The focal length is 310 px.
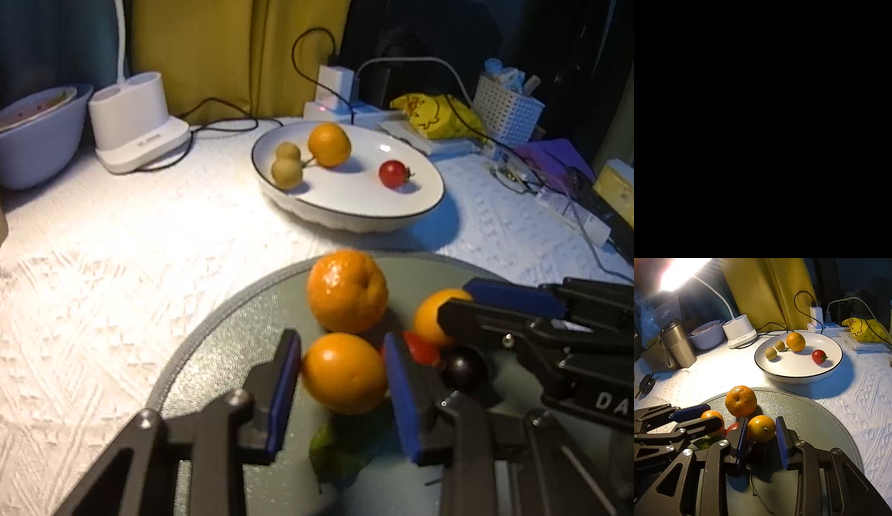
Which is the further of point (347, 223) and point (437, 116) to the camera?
point (437, 116)

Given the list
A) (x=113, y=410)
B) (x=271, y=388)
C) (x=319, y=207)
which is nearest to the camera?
(x=271, y=388)

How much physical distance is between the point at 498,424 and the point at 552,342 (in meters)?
0.043

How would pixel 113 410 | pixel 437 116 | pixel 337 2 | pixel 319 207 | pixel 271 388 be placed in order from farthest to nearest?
pixel 437 116, pixel 337 2, pixel 319 207, pixel 113 410, pixel 271 388

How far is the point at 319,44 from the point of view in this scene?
329 millimetres

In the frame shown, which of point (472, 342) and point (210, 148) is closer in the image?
point (472, 342)

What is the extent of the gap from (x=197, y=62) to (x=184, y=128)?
9.2cm

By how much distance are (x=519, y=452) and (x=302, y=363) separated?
0.087 meters

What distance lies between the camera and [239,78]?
33.7 cm

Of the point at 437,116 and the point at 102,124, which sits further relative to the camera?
the point at 437,116

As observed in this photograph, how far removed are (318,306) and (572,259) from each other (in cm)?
30.5

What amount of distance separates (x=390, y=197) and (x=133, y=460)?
269mm

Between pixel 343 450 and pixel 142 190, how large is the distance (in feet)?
0.837

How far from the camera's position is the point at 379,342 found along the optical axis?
0.167 m

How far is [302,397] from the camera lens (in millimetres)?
140

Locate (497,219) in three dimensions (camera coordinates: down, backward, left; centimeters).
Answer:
(-4.3, -28.8, -19.1)

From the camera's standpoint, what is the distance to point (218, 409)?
7.3 cm

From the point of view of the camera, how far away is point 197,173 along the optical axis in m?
0.272

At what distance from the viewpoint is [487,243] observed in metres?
0.256

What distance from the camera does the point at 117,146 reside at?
0.269 meters

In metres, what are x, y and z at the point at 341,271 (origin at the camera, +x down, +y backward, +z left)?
(0.007, -0.149, -0.012)

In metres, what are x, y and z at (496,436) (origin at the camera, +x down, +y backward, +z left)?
(0.047, -0.061, -0.046)

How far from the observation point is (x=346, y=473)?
112mm
